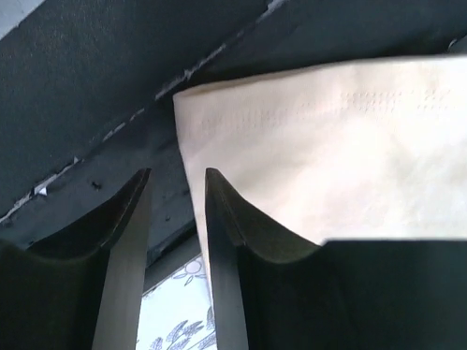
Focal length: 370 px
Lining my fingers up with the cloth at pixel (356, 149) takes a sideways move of 8.0 cm to the right.
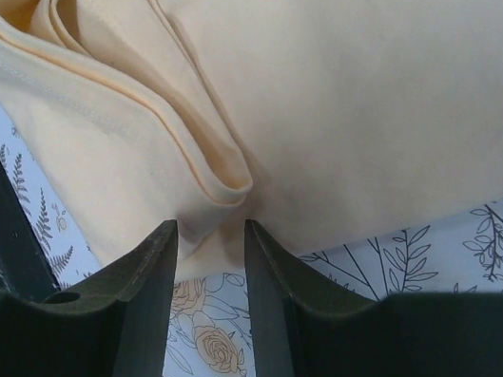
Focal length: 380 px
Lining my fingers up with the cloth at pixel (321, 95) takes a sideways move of 3.8 cm to the right.
